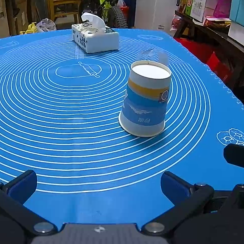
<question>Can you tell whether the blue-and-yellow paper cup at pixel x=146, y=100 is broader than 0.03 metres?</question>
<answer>yes</answer>
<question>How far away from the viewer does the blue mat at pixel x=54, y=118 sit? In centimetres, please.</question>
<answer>about 27.4 centimetres</answer>
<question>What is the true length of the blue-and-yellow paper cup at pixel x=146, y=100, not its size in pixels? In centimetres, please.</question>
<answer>about 10.2 centimetres</answer>
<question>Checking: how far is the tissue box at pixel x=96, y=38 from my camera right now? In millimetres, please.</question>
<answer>about 421 millimetres</answer>
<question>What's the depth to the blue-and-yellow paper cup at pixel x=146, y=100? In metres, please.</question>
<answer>about 0.216 metres</answer>
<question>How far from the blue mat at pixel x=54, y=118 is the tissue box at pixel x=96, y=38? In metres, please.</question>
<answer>about 0.257 metres</answer>
